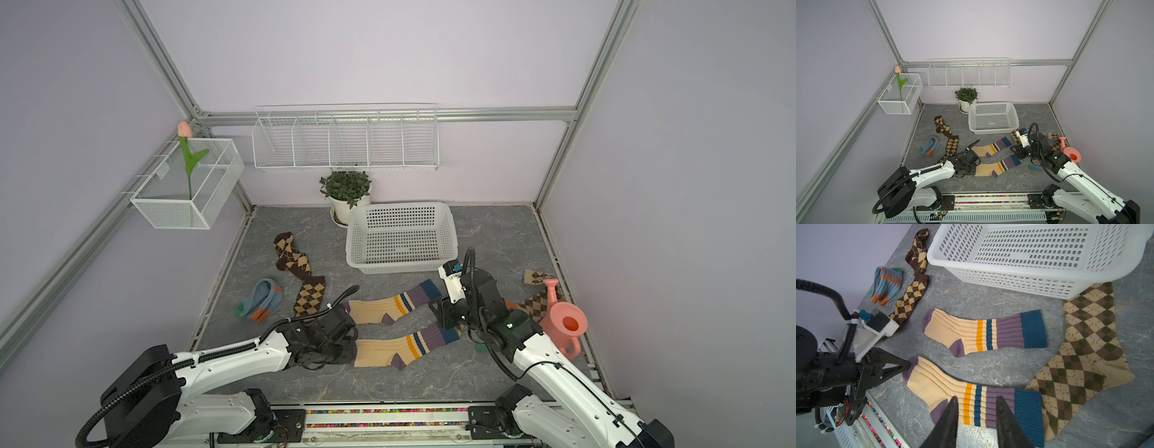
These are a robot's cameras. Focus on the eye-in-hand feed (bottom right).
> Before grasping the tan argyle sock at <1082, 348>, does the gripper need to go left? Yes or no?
no
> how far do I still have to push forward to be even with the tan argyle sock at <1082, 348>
117 mm
